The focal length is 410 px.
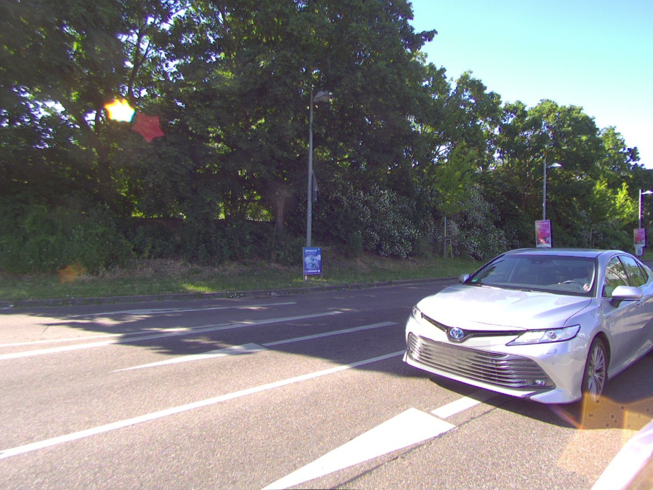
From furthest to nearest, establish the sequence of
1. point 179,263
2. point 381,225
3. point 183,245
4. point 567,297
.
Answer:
point 381,225 → point 183,245 → point 179,263 → point 567,297

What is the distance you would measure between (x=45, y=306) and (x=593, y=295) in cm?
1022

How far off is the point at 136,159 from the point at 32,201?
358 centimetres

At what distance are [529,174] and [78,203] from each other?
2738 cm

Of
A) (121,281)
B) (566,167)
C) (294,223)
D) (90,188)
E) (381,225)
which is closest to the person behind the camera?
(121,281)

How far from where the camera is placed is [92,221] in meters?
13.0

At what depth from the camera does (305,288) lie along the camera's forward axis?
12523mm

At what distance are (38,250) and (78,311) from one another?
4.83 m

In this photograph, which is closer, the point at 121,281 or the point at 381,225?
the point at 121,281

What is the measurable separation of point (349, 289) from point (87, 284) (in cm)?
763

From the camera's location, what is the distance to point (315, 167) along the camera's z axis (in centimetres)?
1464

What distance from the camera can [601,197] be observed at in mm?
36359

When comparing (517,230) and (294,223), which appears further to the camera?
(517,230)

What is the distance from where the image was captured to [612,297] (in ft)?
14.1

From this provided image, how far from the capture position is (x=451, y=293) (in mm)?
4695

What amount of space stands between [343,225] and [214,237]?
7.10 metres

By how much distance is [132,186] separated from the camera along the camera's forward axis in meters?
18.4

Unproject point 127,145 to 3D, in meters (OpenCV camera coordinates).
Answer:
(-5.64, -2.71, 11.28)

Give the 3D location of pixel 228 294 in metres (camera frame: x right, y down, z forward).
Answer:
(-2.70, 1.31, 11.11)

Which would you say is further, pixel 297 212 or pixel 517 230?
pixel 517 230

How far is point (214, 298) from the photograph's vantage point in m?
10.7

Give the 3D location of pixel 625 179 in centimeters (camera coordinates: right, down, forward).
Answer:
(3836, -808, 5281)

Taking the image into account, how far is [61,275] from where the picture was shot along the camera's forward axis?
453 inches
